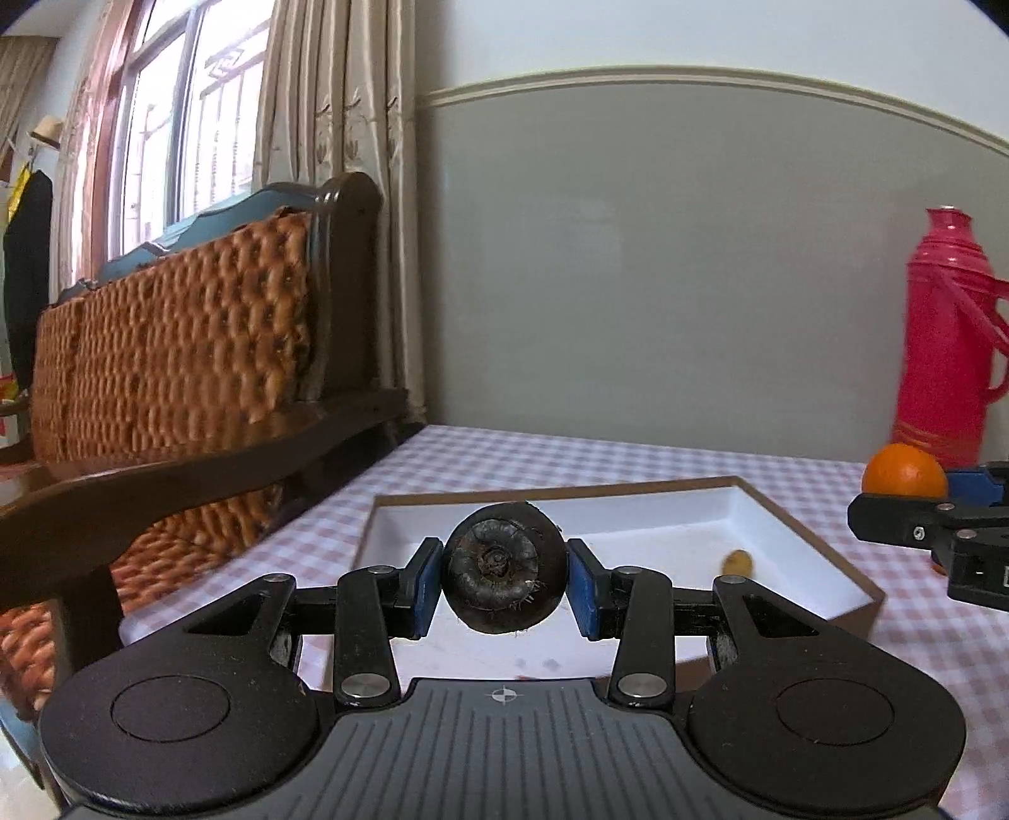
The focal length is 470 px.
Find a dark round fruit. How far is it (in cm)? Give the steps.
Position in the image: (506, 556)
Edge pixels: (502, 503), (506, 632)
Size in pixels = sqrt((506 - 502)**2 + (632 - 503)**2) = 129 px
Real size ~ 3.9 cm
Depth = focal length * real size / size in pixels = 470 * 3.9 / 129 = 14.2 cm
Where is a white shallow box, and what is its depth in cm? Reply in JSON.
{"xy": [674, 528], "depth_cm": 40.5}
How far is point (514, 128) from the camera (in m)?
0.607
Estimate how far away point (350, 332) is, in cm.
64.2
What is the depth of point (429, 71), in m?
0.636
